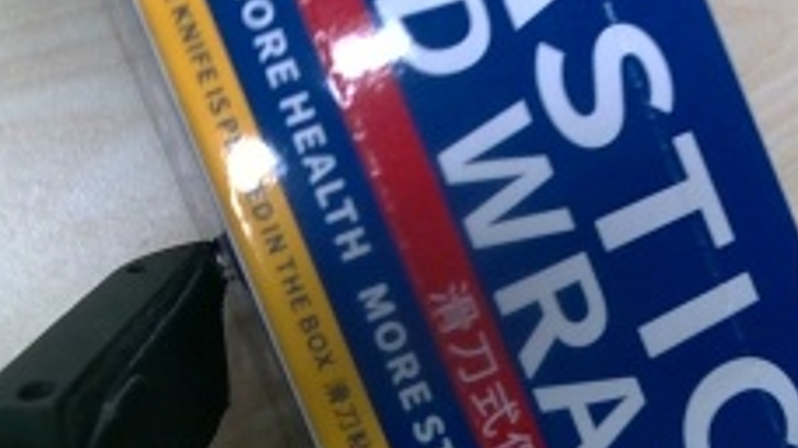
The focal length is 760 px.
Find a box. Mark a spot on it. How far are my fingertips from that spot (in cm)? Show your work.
Where the fingertips would meet: pixel (506, 285), depth ≈ 11.4 cm
Box: pixel (442, 85), depth ≈ 6.9 cm
Forward = object depth − fingertip depth = 6.9 − 11.4 = -4.5 cm
Right of the fingertips ≈ -0.9 cm
Down from the fingertips ≈ -2.1 cm
Total distance = √(forward² + right² + down²) = √((-4.5)² + (-0.9)² + (-2.1)²) = 5.0 cm
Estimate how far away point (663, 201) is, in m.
0.073
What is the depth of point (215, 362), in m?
0.090
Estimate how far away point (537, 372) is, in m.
0.068
